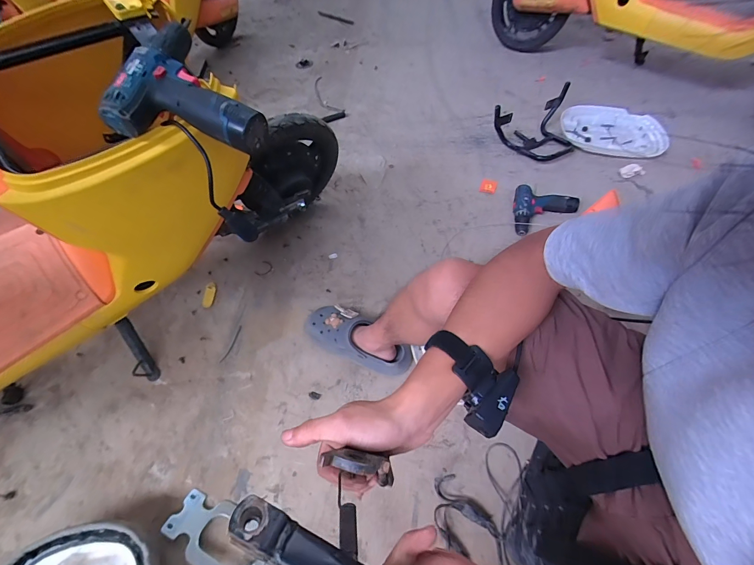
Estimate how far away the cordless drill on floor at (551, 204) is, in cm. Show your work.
Endpoints: (512, 206), (579, 206)
True size ≈ 21.3 cm
Size in pixels = 579 - 512 = 67 px
Focal length ≈ 330 px
Depth = focal length × true size / size in pixels = 330 × 21.3 / 67 = 104.9 cm
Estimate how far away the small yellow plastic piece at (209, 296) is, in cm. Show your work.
Endpoints: (212, 282), (206, 308)
True size ≈ 7.4 cm
Size in pixels = √((212 - 206)² + (308 - 282)²) = 27 px
Depth = focal length × true size / size in pixels = 330 × 7.4 / 27 = 90.4 cm
